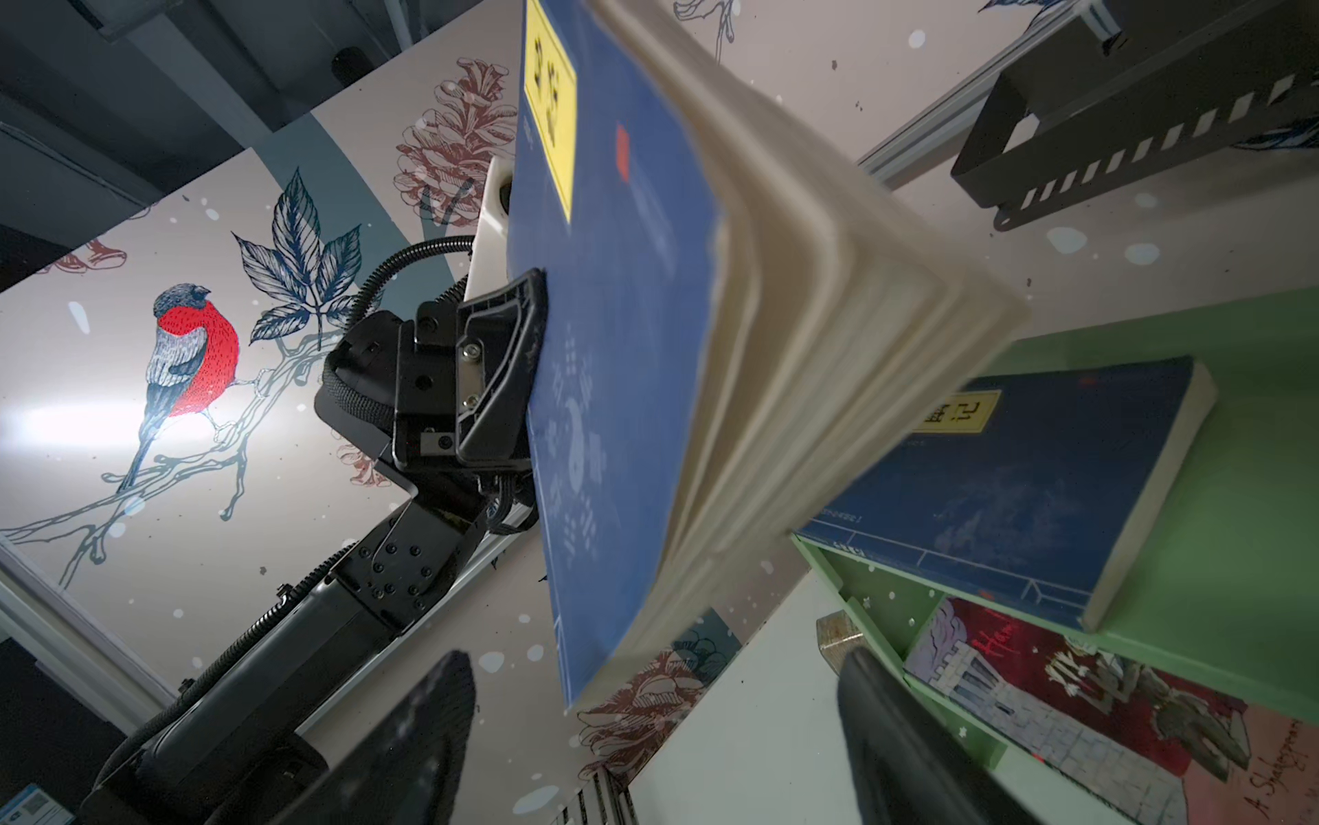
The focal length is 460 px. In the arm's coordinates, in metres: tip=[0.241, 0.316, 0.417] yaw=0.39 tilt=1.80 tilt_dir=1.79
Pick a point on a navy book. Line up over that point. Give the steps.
Navy book: pixel (1010, 505)
Going straight down, the gripper lands at: (652, 670)
Gap right in the picture ≈ 0.126 m
Gap up in the picture ≈ 0.120 m
Picture right, in the arm's axes = (cos(yaw), sin(yaw)) = (cos(0.39), sin(0.39)) = (0.925, 0.380)
Picture up, in the arm's axes = (-sin(yaw), cos(yaw)) = (-0.380, 0.925)
Move = gap right × picture right + gap up × picture up = 0.126 × (0.925, 0.380) + 0.120 × (-0.380, 0.925) = (0.071, 0.159) m
New position = tip + move = (0.241, 0.316) + (0.071, 0.159) = (0.312, 0.475) m
Distance to move = √(0.071² + 0.159²) = 0.174 m
Lined up already (within 0.02 m)? 0.174 ≥ 0.02, so no
